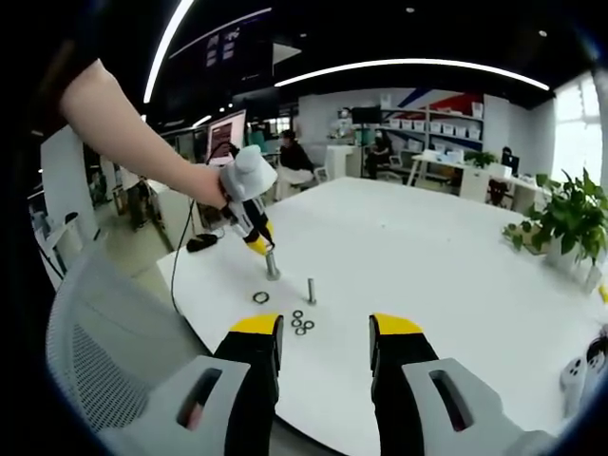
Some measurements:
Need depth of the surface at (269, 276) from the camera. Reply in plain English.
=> Seen from the camera, the surface at (269, 276) lies at a depth of 415 mm.
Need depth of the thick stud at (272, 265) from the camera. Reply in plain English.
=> Seen from the camera, the thick stud at (272, 265) lies at a depth of 409 mm.
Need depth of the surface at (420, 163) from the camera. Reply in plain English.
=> Seen from the camera, the surface at (420, 163) lies at a depth of 4161 mm.
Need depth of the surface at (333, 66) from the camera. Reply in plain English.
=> Seen from the camera, the surface at (333, 66) lies at a depth of 3381 mm.
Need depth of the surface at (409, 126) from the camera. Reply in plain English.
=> Seen from the camera, the surface at (409, 126) lies at a depth of 4252 mm.
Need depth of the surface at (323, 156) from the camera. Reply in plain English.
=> Seen from the camera, the surface at (323, 156) lies at a depth of 2834 mm.
